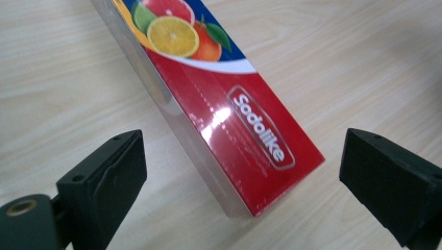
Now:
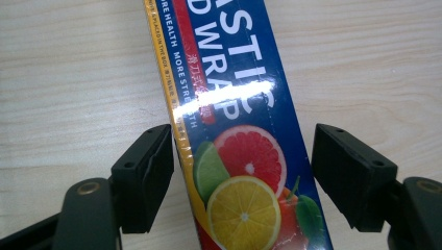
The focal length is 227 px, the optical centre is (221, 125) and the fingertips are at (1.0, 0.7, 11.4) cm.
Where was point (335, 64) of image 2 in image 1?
out of view
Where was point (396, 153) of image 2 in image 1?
[287, 42]
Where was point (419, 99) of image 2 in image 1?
[289, 10]
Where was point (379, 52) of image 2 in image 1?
out of view
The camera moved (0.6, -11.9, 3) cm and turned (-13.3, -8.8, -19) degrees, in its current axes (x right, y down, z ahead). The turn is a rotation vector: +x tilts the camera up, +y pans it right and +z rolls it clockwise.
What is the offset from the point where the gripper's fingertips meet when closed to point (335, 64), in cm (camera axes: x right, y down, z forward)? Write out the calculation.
Match in image 1: out of view, so can't triangulate
Depth ≈ 15.8 cm
Right of the camera = (x − centre x) × depth ÷ focal length = (335 − 221) × 15.8 ÷ 227 = 7.9 cm
Down from the camera = (y − centre y) × depth ÷ focal length = (64 − 125) × 15.8 ÷ 227 = -4.2 cm
Offset = (right, down, depth) − fingertips = (7.9, -4.2, 15.8) − (1.0, 0.7, 11.4) = (6.9, -4.9, 4.4) cm
Between the fingers? no
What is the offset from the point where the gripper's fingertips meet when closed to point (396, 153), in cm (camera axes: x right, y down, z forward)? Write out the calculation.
Match in image 1: (287, 42)
Lens distortion: small
With the camera's turn undone = (287, 42) rotated by (13.3, 8.8, 19) degrees = (375, 7)
Shift in y = 7 − 153 = -146 px
Pixels from centre = 7 − 125 = -118 px
Depth = (focal length × move down − pixels from centre × move ahead) ÷ shift = (227 × (-11.9) − (-118) × 3) ÷ (-146) = (-2701.3 − (-354)) ÷ (-146) = -2347.3 ÷ (-146) = 16.1 cm
Right of the camera ≈ 12.6 cm
Down from the camera ≈ 2.0 cm
Offset = (right, down, depth) − fingertips = (12.6, 2.0, 16.1) − (1.0, 0.7, 11.4) = (11.6, 1.3, 4.7) cm
Between the fingers? no
